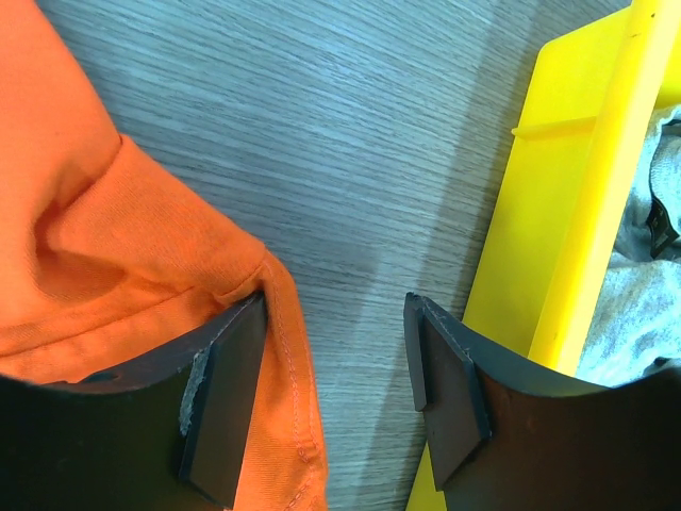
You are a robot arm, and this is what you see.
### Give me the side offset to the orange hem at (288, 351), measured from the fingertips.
left 0.7 inches

